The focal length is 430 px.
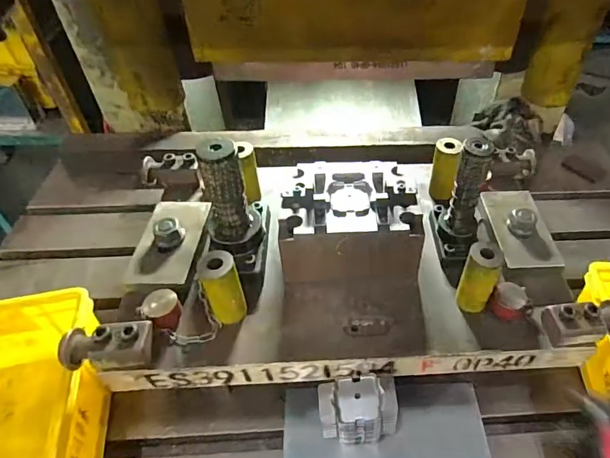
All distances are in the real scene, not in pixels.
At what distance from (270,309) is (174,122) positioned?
0.609 m

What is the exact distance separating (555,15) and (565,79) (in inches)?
1.89

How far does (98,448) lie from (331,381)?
1.011 feet

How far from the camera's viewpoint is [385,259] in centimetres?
54.4

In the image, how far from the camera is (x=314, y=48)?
12.36 inches

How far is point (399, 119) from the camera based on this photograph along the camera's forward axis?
121.6cm

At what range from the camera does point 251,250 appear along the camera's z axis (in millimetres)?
592

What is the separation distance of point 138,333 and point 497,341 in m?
0.426

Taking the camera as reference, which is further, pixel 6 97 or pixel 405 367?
pixel 6 97

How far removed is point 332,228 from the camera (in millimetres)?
529

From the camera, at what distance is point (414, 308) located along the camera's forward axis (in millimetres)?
551

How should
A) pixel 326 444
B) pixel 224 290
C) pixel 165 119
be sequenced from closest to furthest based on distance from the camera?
pixel 224 290, pixel 326 444, pixel 165 119

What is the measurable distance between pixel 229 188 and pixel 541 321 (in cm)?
42.3

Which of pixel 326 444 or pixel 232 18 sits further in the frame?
pixel 326 444

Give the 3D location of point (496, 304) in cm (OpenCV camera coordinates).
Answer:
(24.6, 9.6, 53.0)

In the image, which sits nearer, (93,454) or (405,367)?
(405,367)

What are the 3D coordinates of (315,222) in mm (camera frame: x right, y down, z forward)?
(16, -8, 531)

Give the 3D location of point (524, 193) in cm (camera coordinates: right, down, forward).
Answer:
(34.9, -5.6, 64.8)

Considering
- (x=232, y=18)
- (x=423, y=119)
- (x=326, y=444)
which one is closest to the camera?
(x=232, y=18)

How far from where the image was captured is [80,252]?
2.893ft

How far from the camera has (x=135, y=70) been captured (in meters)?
0.317

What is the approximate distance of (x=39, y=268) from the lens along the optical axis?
813 mm

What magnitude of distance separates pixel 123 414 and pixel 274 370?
249 millimetres
